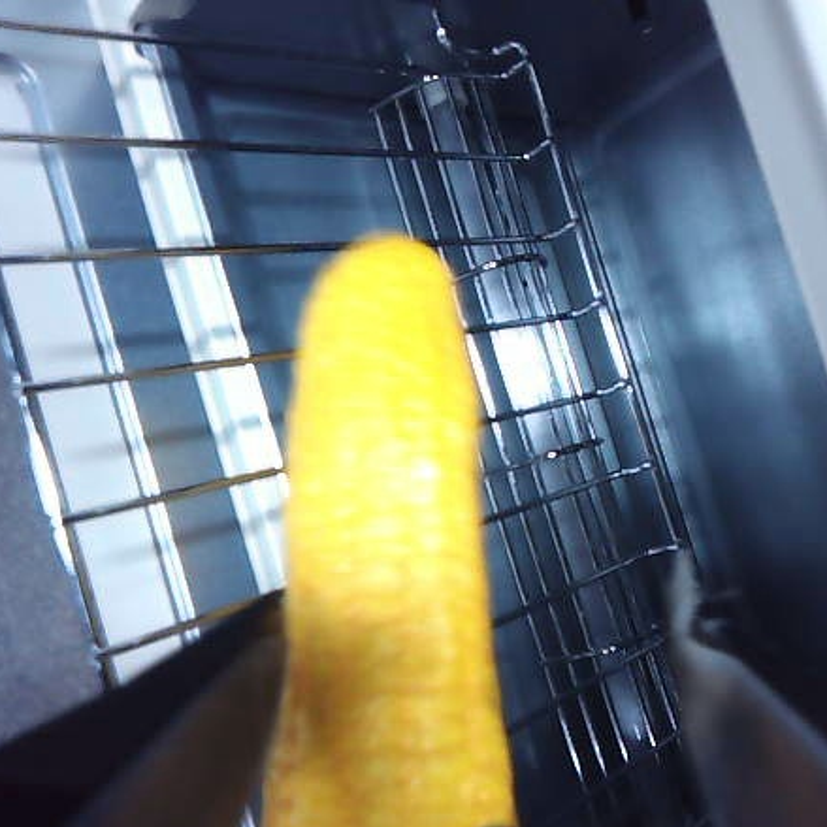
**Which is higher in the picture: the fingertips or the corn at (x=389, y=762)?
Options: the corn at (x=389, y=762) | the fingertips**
the fingertips

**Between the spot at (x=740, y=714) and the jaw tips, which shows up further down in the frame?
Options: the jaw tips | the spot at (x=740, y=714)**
the spot at (x=740, y=714)

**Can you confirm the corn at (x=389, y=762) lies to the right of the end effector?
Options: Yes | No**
No

